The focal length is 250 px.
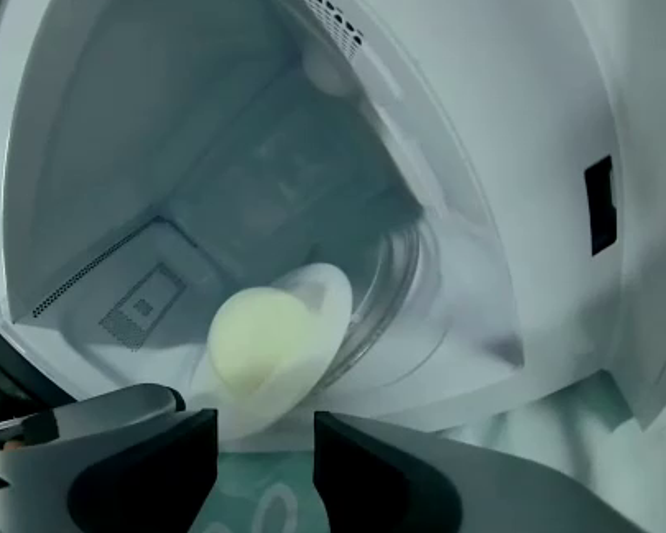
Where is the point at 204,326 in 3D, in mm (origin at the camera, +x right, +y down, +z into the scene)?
(-160, 76, 280)

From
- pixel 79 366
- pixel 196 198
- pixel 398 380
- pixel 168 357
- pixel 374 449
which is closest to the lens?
pixel 374 449

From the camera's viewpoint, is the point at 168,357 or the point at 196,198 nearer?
the point at 168,357

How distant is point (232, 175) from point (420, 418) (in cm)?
32.1

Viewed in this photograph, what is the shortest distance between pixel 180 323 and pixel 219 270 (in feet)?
0.361

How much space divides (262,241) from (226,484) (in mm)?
297

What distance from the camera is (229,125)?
25.4cm

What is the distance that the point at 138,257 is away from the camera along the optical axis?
0.259 metres

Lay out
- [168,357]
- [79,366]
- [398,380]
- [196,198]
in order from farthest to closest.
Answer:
1. [196,198]
2. [168,357]
3. [79,366]
4. [398,380]

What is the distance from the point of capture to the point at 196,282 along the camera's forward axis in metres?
0.329

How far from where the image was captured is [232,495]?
0.447ft

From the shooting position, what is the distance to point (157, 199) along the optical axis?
0.267m

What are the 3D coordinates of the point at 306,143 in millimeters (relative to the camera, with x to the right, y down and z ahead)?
(-26, -147, 285)

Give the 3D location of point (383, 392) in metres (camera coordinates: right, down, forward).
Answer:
(0.025, 0.056, 0.107)

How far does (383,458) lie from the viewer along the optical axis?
0.057m

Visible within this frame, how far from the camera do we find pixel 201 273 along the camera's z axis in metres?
0.337

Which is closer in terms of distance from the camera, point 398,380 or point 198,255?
point 398,380

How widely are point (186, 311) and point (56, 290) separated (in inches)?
6.59

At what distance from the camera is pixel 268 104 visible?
0.251 m

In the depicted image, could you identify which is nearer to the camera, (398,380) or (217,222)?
(398,380)

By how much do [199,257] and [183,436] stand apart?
330mm

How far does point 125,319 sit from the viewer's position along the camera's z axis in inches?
8.47

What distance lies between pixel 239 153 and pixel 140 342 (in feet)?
0.857
